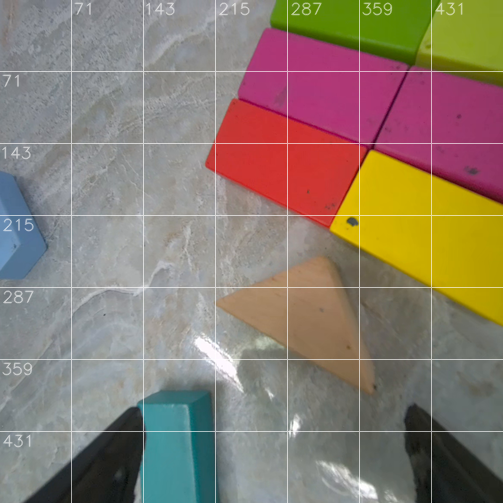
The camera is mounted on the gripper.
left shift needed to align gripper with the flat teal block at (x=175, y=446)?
Yes.
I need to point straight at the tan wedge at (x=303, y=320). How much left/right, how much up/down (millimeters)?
7 millimetres to the right and 31 millimetres up should do it.
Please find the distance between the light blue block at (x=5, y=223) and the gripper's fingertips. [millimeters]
184 millimetres from the fingertips.
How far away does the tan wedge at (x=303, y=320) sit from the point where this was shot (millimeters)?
It's roughly 90 millimetres from the lens.
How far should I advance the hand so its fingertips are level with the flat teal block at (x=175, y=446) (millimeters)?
Roughly 11 millimetres.
